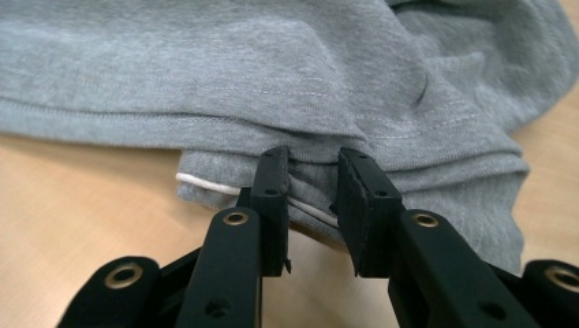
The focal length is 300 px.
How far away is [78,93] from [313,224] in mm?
112

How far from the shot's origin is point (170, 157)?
0.394ft

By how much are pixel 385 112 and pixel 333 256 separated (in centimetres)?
6.3

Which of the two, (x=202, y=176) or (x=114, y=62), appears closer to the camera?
(x=202, y=176)

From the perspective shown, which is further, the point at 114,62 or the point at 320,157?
the point at 114,62

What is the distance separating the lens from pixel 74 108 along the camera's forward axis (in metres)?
0.121

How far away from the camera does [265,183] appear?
0.081 meters

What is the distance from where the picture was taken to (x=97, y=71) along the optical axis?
130 millimetres

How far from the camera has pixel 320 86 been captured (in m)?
0.116

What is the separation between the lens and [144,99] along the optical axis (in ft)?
0.395

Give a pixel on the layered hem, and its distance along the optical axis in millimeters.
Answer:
(307, 198), 109 millimeters

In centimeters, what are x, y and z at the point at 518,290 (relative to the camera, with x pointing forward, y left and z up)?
(6.2, -4.8, -2.7)

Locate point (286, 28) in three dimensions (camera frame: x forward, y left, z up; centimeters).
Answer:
(13.4, 0.1, 6.2)

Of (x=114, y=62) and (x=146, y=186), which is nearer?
(x=146, y=186)

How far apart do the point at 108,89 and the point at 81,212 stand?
5.2 centimetres

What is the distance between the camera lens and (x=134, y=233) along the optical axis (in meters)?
0.119

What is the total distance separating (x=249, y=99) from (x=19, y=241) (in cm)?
10.5

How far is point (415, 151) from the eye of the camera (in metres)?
0.113
